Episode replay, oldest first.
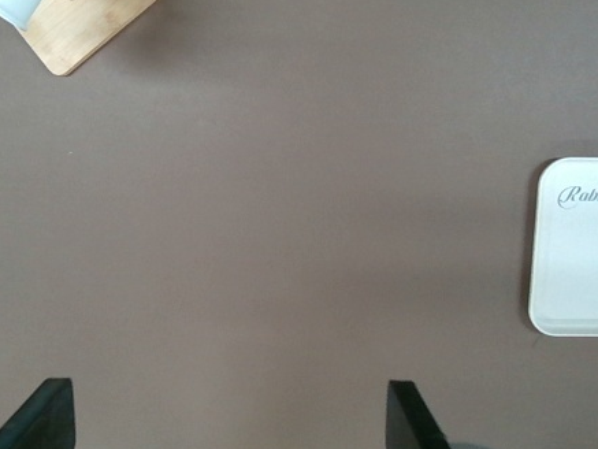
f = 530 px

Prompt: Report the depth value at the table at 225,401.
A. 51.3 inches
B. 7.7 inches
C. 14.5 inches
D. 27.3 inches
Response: D

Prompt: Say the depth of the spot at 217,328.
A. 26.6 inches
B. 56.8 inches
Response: A

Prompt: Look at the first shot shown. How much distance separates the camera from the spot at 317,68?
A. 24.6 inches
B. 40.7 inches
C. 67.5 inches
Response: A

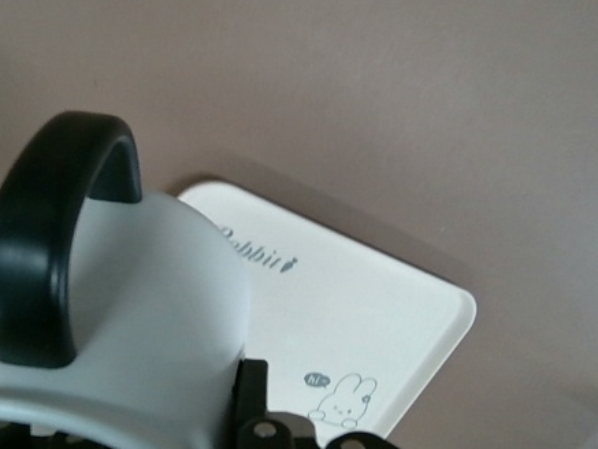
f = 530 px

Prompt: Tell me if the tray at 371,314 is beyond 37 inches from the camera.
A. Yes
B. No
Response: B

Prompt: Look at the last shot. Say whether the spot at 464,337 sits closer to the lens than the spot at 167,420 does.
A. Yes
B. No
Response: B

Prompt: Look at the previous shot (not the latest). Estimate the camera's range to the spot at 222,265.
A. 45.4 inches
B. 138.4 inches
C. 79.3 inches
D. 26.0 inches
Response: D

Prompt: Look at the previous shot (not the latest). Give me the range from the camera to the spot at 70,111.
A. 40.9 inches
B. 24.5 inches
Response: B

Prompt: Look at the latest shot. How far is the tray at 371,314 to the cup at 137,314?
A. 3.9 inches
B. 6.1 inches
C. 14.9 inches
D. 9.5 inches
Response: C

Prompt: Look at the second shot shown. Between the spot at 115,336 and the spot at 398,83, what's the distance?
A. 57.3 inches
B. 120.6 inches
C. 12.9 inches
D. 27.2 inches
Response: C

